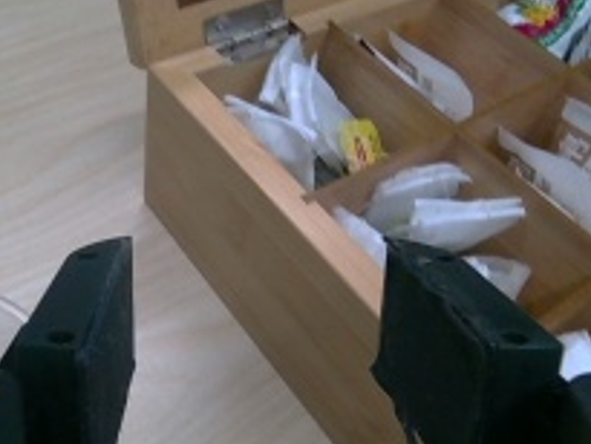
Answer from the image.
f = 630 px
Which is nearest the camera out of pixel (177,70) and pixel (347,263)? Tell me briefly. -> Looks like pixel (347,263).
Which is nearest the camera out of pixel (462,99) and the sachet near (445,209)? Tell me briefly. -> Looks like the sachet near (445,209).
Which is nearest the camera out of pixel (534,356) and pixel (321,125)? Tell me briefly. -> Looks like pixel (534,356).
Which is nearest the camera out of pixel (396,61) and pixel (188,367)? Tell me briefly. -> Looks like pixel (188,367).
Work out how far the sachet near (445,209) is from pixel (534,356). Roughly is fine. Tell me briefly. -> I get 14 centimetres.
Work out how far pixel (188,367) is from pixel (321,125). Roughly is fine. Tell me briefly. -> About 10 centimetres, straight-line.
